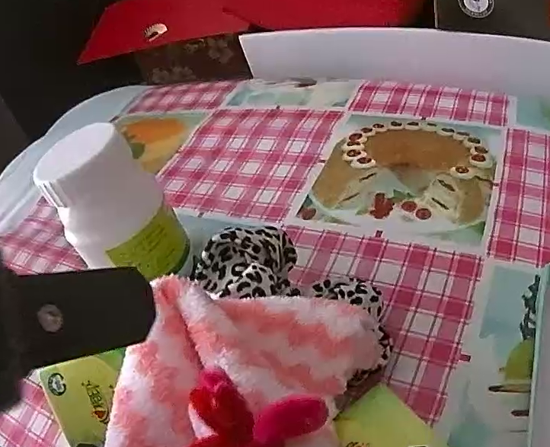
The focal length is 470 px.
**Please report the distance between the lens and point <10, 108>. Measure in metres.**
0.634

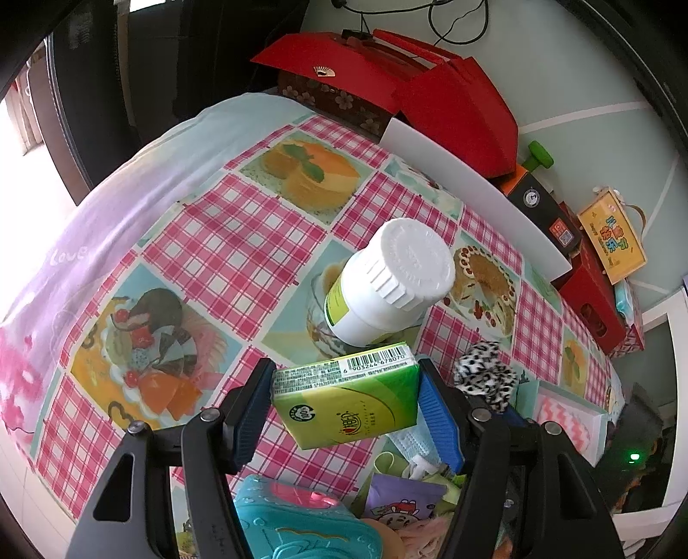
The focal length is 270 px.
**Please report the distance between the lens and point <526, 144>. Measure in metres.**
0.454

